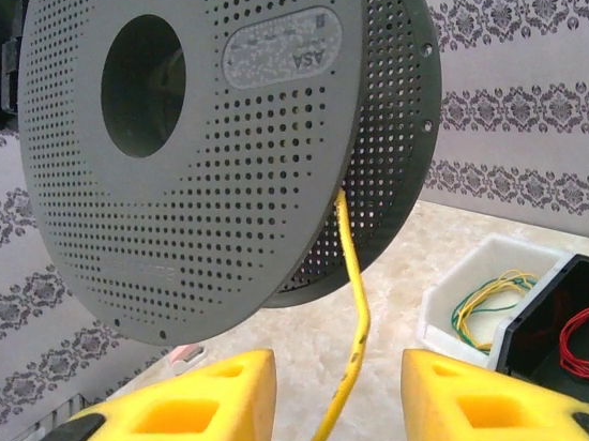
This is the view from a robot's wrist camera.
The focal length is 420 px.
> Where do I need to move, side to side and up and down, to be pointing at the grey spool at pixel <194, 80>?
Move 2.0 inches to the left and 1.9 inches up.
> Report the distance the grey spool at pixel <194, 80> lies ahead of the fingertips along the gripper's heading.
Roughly 3.4 inches.
